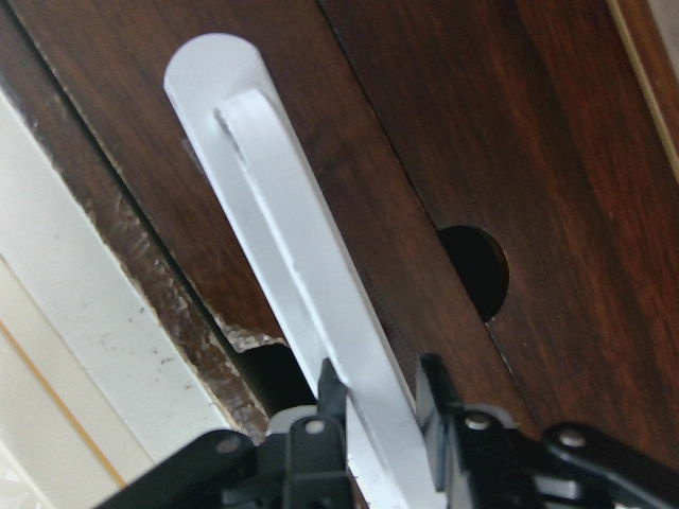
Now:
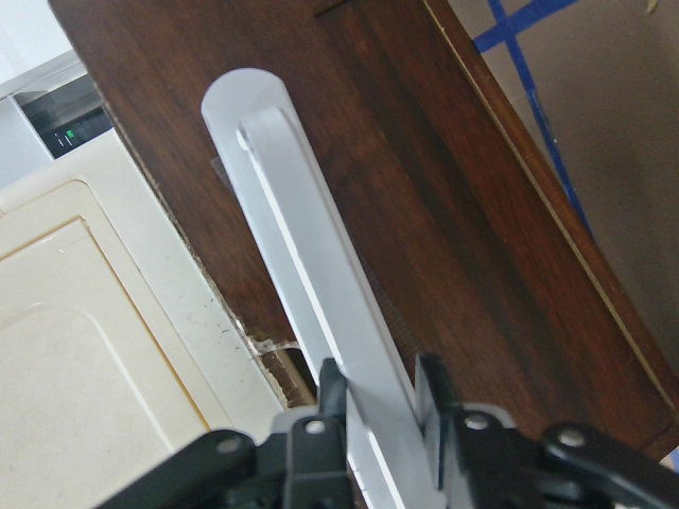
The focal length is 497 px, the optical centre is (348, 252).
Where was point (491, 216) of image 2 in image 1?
[595, 177]
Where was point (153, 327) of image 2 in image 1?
[38, 357]
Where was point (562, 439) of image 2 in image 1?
on the gripper
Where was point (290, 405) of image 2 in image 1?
hidden
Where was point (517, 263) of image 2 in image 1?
[623, 250]
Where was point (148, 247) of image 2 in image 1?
[17, 219]
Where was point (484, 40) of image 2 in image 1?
out of view
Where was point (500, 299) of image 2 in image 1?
[594, 304]
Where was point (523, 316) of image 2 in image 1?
[622, 328]
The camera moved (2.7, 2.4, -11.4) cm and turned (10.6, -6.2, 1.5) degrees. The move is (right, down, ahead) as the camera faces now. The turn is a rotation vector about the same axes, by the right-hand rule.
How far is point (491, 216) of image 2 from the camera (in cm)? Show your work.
In image 1: (595, 177)
Lens distortion: small
Corrected for the turn = (595, 177) rotated by (-10.6, 6.2, -1.5) degrees = (662, 260)
Disparity in x = 662 - 491 = 171 px
Pixels from centre = 662 - 348 = 314 px
Depth = (focal length · move right - pixels from centre · move ahead) / disparity = (497 · 2.7 - 314 · (-11.4)) / 171 = (1341.9 - (-3579.6)) / 171 = 4921.5 / 171 = 28.8 cm
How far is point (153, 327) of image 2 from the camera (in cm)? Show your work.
In image 1: (38, 357)
Lens distortion: small
Corrected for the turn = (38, 357) rotated by (-10.6, 6.2, -1.5) degrees = (97, 456)
Disparity in y = 456 - 327 = 129 px
Pixels from centre = 456 - 252 = 204 px
Depth = (focal length · move down - pixels from centre · move ahead) / disparity = (497 · 2.4 - 204 · (-11.4)) / 129 = (1192.8 - (-2325.6)) / 129 = 3518.4 / 129 = 27.3 cm
